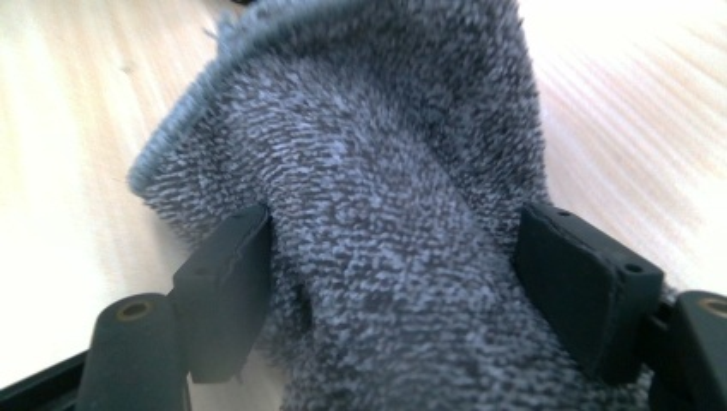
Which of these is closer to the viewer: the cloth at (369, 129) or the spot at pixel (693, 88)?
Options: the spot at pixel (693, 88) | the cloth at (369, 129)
the cloth at (369, 129)
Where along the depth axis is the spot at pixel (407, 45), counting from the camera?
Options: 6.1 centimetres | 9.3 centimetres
9.3 centimetres
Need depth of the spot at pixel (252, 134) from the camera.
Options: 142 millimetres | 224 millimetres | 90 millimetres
90 millimetres
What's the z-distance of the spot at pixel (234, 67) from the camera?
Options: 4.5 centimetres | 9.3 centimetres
9.3 centimetres
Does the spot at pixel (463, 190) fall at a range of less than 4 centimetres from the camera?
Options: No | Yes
No
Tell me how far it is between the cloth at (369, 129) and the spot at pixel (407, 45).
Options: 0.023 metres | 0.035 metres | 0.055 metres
0.023 metres
